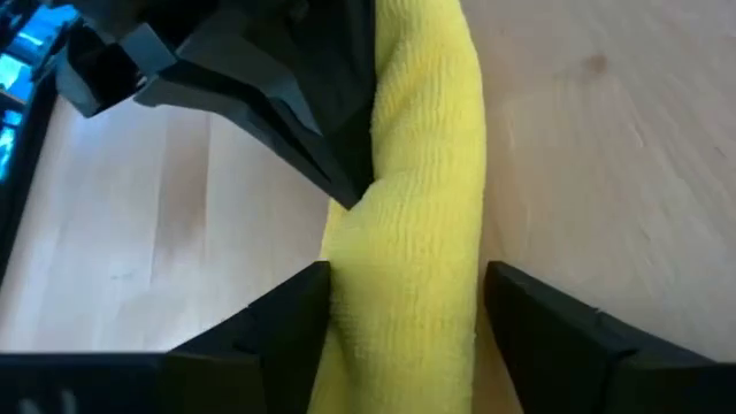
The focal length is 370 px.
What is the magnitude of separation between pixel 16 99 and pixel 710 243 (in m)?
0.590

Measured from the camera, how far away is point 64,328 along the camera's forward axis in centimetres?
24.9

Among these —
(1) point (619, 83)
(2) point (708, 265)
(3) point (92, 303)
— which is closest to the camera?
(2) point (708, 265)

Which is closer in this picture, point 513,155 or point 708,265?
point 708,265

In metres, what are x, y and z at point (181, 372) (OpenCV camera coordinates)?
(-0.020, 0.017, 0.038)

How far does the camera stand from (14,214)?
0.369m

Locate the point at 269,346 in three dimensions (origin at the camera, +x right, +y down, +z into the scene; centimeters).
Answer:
(-1.7, 2.3, 6.2)

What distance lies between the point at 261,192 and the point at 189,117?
0.104 metres

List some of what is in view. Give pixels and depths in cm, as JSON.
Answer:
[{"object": "yellow microfiber towel", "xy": [409, 219], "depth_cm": 9.9}]

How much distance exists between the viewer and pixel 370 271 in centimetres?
9.8

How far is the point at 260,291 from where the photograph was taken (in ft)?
0.522

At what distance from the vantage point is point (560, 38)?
120 millimetres

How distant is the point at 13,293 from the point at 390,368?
390mm

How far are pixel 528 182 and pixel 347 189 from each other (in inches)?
2.18

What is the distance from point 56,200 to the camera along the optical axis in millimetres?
330

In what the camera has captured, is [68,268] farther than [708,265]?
Yes

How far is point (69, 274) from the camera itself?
0.884 feet

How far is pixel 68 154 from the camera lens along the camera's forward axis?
1.147 ft
